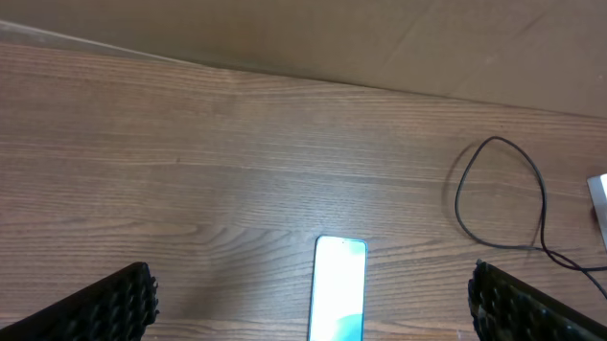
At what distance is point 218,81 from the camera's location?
0.502m

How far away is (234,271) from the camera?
1.416 feet

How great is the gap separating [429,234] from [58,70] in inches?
24.48

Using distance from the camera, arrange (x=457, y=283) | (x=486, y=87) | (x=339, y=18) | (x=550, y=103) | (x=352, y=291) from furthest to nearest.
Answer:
(x=550, y=103) → (x=486, y=87) → (x=457, y=283) → (x=352, y=291) → (x=339, y=18)

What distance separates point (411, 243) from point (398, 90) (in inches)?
10.47

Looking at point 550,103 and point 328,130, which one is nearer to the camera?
point 328,130

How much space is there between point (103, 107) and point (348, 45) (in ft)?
1.229

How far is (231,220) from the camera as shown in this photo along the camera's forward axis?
44.9 centimetres

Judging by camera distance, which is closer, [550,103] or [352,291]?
[352,291]

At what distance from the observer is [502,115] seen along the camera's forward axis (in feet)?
1.891

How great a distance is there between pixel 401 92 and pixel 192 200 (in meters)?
0.395

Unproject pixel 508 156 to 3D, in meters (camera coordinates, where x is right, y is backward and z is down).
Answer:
(0.369, -0.555, -0.025)

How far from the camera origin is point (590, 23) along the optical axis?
38.4 cm

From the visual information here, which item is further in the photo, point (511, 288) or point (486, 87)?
point (486, 87)

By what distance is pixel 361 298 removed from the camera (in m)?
0.445

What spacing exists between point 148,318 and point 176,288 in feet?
1.178

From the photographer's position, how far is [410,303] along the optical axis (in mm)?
459

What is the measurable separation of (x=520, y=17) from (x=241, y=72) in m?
0.394

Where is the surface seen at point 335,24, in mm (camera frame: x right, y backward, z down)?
(43, -417, -196)

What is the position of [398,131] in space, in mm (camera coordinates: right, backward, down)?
(162, -531, -66)

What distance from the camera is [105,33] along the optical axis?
0.485m

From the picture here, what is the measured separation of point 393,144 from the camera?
1.718 feet

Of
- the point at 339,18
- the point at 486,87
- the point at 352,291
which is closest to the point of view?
the point at 339,18
